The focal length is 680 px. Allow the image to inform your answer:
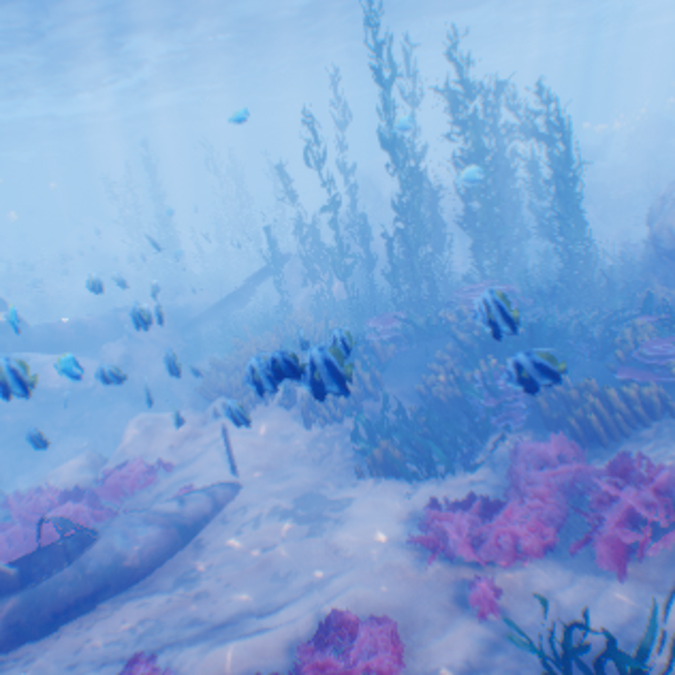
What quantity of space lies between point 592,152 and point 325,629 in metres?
41.6

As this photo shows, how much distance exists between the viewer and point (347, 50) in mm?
42595

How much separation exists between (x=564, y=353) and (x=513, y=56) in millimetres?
59495

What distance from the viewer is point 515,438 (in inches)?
432

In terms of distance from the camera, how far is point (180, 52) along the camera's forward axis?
33602mm

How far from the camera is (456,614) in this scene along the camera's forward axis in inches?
314

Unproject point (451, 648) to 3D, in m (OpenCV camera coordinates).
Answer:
(1.20, 3.22, 7.52)

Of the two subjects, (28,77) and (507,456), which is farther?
(28,77)

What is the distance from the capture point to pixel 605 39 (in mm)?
65800

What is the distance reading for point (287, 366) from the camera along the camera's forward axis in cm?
755

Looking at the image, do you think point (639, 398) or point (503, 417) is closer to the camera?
point (639, 398)

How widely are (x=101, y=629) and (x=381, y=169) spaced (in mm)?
41677

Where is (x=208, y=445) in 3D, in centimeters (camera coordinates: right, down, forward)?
(-265, 214, 1424)

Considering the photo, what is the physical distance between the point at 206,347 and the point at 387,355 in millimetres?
8833

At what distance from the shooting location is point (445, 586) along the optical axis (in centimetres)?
846

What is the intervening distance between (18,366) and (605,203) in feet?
85.8

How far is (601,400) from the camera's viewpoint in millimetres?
10792

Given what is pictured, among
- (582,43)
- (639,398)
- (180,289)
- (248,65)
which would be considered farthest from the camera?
(582,43)

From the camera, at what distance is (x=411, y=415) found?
12929 mm

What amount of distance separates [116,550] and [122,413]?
14.1 metres

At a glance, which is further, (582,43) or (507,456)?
(582,43)

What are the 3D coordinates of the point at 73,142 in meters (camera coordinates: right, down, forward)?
(-23.57, -17.62, 59.45)

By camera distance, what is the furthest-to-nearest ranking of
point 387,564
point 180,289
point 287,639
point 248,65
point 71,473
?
point 248,65 > point 180,289 > point 71,473 > point 387,564 > point 287,639
